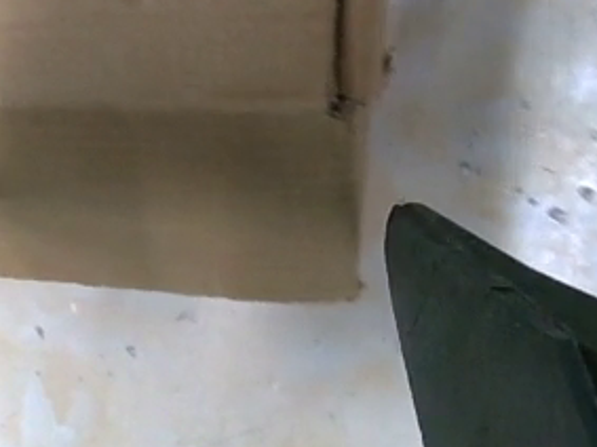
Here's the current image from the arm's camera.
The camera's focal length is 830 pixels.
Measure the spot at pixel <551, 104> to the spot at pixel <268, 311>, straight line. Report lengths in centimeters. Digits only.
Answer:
7.9
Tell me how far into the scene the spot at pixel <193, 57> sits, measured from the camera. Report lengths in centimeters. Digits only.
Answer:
12.8
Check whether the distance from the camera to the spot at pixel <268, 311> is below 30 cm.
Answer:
yes
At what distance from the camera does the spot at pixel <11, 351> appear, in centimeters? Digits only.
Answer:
21.5
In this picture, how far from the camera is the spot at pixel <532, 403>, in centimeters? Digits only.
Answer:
9.8
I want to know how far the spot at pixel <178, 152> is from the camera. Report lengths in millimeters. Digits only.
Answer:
139
